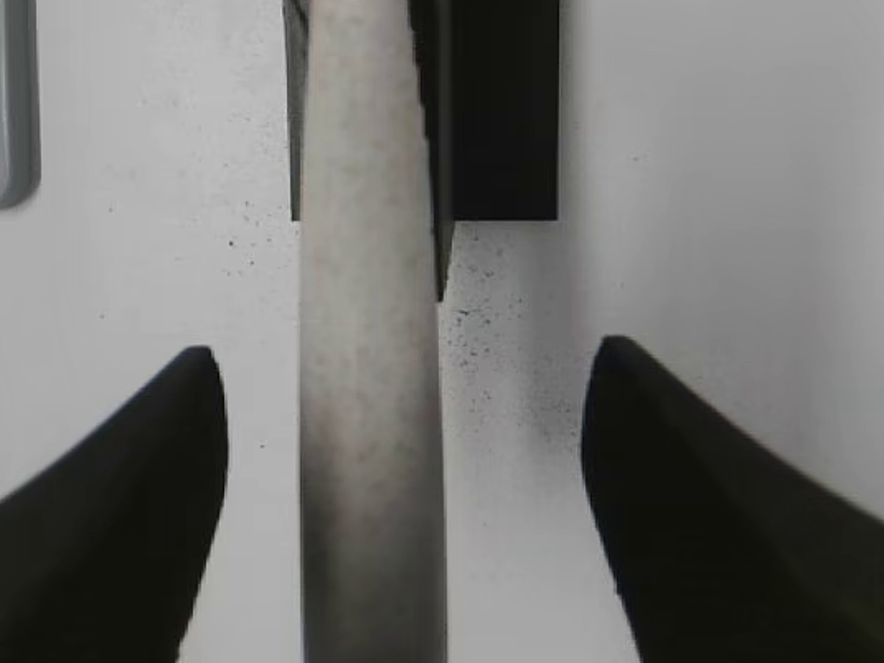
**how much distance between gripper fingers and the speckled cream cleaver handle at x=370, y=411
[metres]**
Approximately 0.022 metres.

